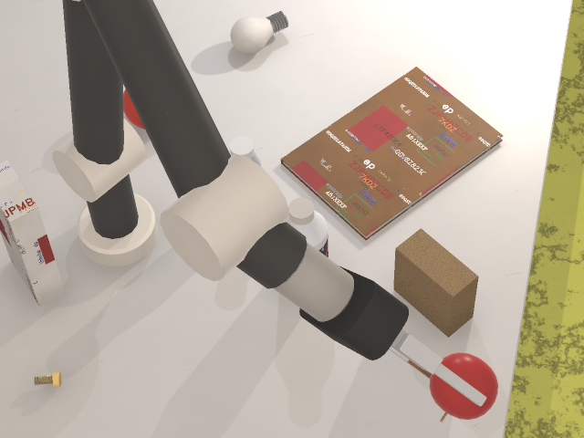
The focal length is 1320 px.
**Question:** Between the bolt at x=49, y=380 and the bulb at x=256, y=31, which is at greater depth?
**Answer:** the bulb

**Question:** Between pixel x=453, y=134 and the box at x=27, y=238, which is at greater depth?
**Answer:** pixel x=453, y=134

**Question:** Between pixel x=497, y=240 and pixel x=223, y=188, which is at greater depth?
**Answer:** pixel x=497, y=240

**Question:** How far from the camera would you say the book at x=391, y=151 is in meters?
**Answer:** approx. 1.72m

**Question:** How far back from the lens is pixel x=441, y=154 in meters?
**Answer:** approx. 1.72m

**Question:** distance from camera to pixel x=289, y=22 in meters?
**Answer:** approx. 1.88m

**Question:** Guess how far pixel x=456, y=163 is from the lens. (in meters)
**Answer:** approx. 1.71m

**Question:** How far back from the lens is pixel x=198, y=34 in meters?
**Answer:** approx. 1.88m

